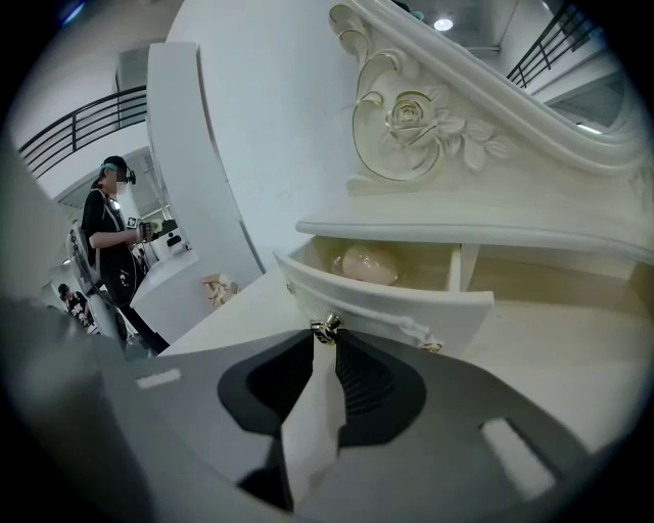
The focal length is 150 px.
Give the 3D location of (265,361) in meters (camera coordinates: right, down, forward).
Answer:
(-0.029, 0.047, 0.061)

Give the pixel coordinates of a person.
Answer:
(109, 245)

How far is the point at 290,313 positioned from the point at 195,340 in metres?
0.161

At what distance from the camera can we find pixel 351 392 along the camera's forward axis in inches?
3.22

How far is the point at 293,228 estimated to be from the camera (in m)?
0.492

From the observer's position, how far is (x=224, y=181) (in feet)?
2.074

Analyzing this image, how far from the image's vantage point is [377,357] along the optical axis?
0.225 feet

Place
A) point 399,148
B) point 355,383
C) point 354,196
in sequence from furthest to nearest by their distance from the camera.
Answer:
point 354,196, point 399,148, point 355,383

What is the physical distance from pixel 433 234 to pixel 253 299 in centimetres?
25.4

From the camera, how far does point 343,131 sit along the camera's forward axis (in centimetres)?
24.9

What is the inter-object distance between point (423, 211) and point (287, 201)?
406 millimetres

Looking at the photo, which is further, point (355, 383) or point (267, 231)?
point (267, 231)

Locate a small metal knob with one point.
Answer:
[325,328]

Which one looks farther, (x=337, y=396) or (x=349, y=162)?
(x=349, y=162)

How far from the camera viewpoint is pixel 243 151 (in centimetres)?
45.9

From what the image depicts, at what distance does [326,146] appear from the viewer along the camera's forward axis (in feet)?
0.941

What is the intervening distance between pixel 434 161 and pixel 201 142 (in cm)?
90.5

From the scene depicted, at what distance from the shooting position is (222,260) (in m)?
0.687

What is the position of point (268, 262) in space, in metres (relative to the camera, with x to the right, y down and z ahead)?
(-0.309, 0.016, 0.777)
